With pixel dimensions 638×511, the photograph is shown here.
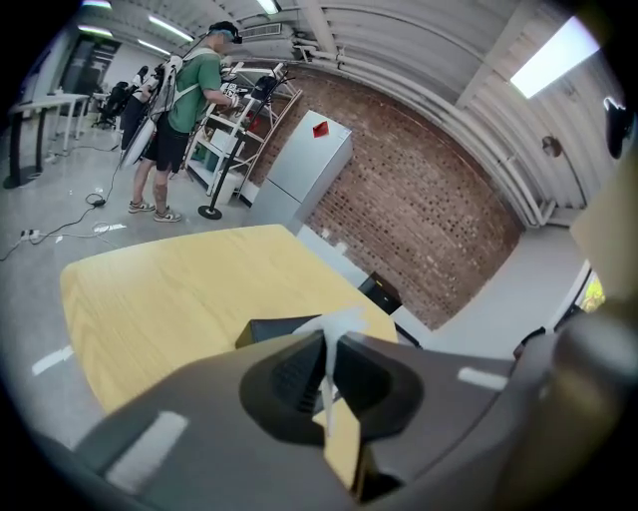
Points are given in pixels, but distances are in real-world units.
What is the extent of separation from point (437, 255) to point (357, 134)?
6.157ft

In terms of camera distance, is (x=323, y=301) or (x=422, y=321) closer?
(x=323, y=301)

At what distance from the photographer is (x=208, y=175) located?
179.8 centimetres

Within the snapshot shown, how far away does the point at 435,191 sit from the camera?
149.6cm

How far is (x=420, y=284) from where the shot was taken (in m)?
1.814

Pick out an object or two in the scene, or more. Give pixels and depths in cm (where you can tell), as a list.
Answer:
- wall (429, 191): 152.1 cm
- bystander (194, 85)

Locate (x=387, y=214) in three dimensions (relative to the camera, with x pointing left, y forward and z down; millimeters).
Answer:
(-810, 1748, -520)

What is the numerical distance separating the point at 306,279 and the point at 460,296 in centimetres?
243.6

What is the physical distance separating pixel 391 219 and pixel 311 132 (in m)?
1.325

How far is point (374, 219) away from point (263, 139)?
2.058 m

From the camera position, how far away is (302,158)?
129.3cm

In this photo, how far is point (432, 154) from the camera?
138.8 centimetres

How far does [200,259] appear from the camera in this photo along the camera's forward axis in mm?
227

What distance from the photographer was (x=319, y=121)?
3.780 feet

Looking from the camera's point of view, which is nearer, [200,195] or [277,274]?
[277,274]

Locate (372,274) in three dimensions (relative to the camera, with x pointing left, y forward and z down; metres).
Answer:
(-0.637, 1.845, 0.244)

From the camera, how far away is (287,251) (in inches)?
17.88

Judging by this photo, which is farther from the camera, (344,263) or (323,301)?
(344,263)
